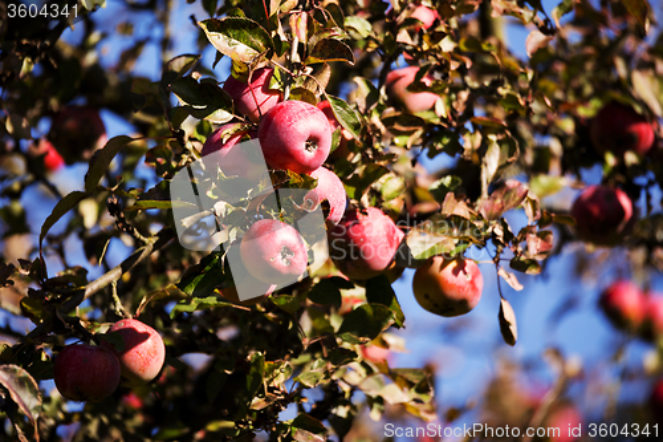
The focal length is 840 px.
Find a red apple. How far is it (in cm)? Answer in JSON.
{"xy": [363, 243], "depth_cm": 86.7}
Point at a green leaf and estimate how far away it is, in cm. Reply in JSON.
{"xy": [238, 37], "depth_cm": 75.3}
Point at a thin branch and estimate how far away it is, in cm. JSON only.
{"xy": [121, 268], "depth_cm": 85.4}
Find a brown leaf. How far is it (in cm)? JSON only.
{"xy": [508, 323], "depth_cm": 90.7}
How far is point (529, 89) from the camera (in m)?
1.04
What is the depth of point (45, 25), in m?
1.13
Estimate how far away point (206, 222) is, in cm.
81.9
